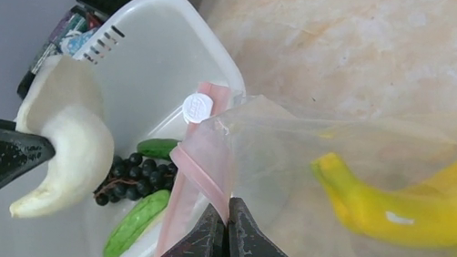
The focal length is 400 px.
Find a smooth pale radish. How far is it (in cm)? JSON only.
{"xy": [60, 114], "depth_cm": 22.0}
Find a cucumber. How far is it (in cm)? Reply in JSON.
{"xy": [151, 205], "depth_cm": 44.9}
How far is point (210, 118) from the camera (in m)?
0.19
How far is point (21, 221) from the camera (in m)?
0.47
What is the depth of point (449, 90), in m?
0.36
